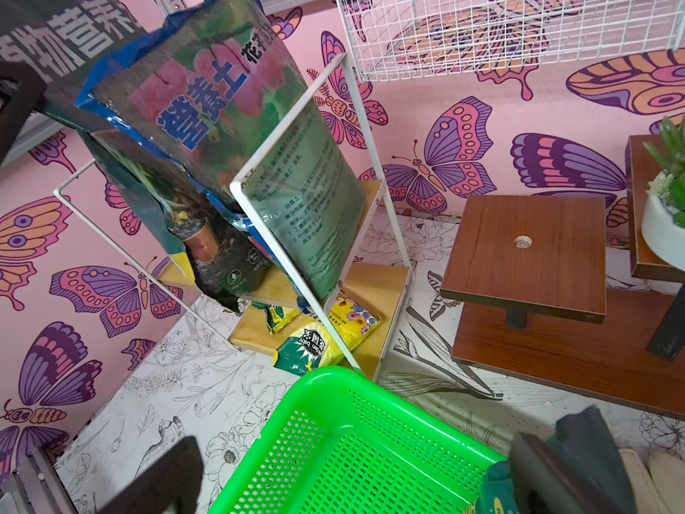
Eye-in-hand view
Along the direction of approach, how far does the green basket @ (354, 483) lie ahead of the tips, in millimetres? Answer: 195 millimetres
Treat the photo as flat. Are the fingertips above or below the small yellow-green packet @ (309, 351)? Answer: below
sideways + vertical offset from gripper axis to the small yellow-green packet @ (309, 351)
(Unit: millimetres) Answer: 76 millimetres left / 233 millimetres down
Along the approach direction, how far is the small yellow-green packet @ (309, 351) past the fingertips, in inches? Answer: 12.8 inches
